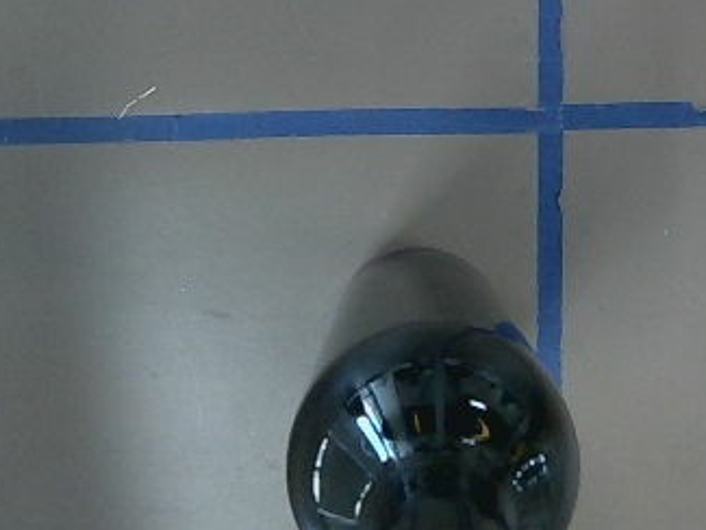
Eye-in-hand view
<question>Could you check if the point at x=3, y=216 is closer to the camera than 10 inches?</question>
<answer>No</answer>
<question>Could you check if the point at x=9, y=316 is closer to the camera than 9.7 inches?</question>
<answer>No</answer>
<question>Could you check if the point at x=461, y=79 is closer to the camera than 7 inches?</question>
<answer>No</answer>
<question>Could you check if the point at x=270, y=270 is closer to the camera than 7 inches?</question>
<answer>No</answer>
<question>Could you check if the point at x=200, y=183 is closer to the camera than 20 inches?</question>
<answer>Yes</answer>
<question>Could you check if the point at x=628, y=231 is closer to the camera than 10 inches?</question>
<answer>No</answer>
